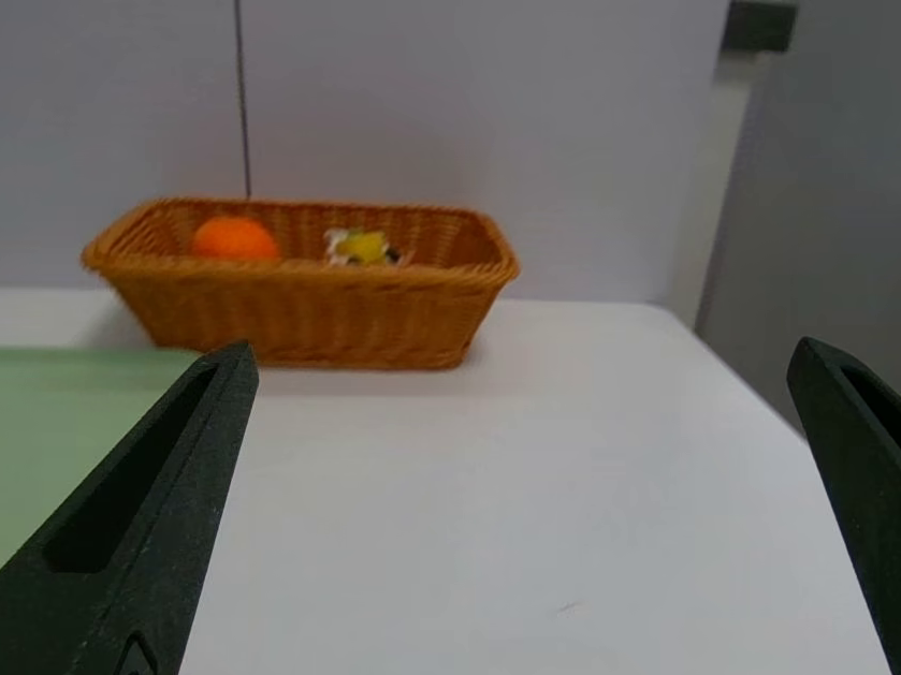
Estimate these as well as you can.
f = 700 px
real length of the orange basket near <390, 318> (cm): 25
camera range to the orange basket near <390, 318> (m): 0.48
